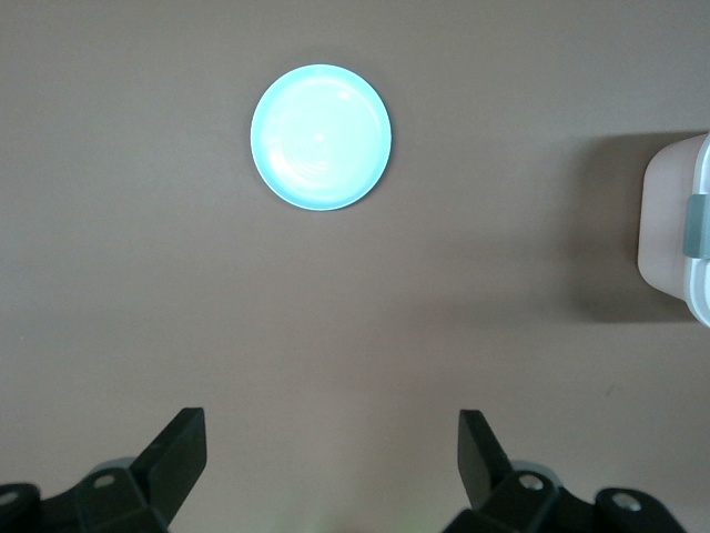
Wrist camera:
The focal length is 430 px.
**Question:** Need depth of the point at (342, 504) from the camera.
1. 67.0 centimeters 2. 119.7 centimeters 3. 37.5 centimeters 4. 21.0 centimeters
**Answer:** 1

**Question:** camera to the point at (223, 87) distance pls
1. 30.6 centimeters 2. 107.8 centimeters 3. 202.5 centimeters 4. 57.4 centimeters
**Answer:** 4

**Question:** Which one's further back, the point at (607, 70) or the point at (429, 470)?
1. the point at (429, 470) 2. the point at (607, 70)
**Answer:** 1

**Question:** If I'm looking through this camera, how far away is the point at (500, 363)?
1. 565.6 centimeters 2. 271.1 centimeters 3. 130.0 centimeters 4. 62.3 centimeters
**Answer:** 4

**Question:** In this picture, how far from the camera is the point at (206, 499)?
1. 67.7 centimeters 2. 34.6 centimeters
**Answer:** 1

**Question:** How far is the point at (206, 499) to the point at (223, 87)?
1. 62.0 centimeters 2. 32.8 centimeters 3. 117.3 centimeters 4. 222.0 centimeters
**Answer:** 1

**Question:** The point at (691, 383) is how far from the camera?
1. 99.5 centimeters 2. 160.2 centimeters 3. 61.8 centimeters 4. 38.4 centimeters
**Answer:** 3

